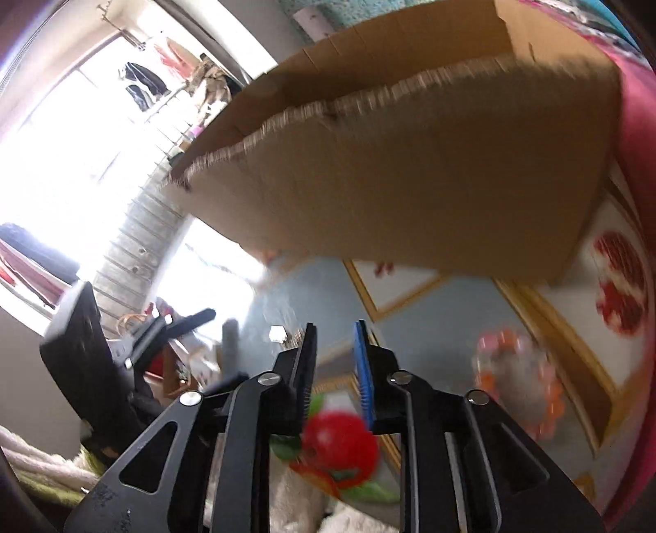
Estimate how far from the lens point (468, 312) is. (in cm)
11.1 cm.

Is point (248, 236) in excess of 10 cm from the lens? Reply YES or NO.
YES.

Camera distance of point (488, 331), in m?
0.101 m.

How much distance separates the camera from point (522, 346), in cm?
8.7 cm.

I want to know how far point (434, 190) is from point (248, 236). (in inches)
6.6 in.

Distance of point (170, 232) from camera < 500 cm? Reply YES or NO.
YES.

